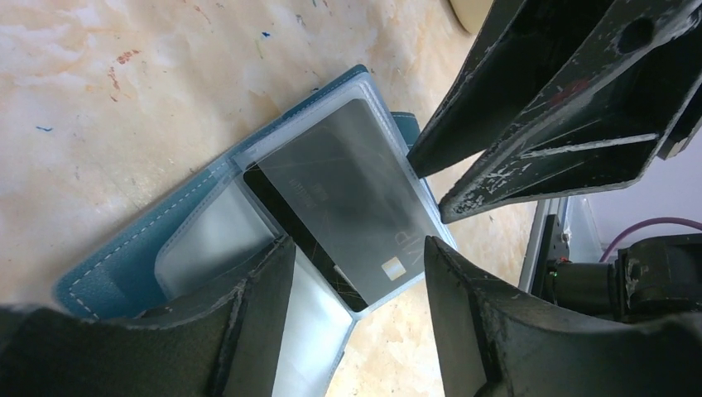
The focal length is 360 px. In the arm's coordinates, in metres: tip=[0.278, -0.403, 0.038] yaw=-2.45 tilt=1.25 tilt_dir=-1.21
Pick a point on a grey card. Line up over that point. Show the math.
Grey card: pixel (347, 208)
Spot straight below the gripper: (346, 245)
Error right in the image ~ -0.005 m
Error up in the image ~ 0.016 m
Image right, in the arm's axes = (cos(yaw), sin(yaw)) = (cos(-2.45), sin(-2.45)) = (-0.770, -0.638)
Image up, in the arm's axes = (-sin(yaw), cos(yaw)) = (0.638, -0.770)
Move = error right * image right + error up * image up = -0.005 * (-0.770, -0.638) + 0.016 * (0.638, -0.770) = (0.014, -0.009) m
Target = tip + move = (0.278, -0.403) + (0.014, -0.009) = (0.292, -0.412) m
Length of the move = sqrt(0.014**2 + (-0.009)**2) = 0.017 m
Lined up to begin with (within 0.02 m)? 0.017 < 0.02, so yes
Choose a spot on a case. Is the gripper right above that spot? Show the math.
Case: pixel (124, 264)
Spot straight below the gripper: (346, 245)
Error right in the image ~ -0.078 m
Error up in the image ~ -0.011 m
Image right, in the arm's axes = (cos(yaw), sin(yaw)) = (cos(-2.45), sin(-2.45)) = (-0.770, -0.638)
Image up, in the arm's axes = (-sin(yaw), cos(yaw)) = (0.638, -0.770)
Move = error right * image right + error up * image up = -0.078 * (-0.770, -0.638) + (-0.011) * (0.638, -0.770) = (0.053, 0.058) m
Target = tip + move = (0.278, -0.403) + (0.053, 0.058) = (0.331, -0.345) m
Length of the move = sqrt(0.053**2 + 0.058**2) = 0.079 m
Lined up (within 0.02 m)? 0.079 >= 0.02, so no
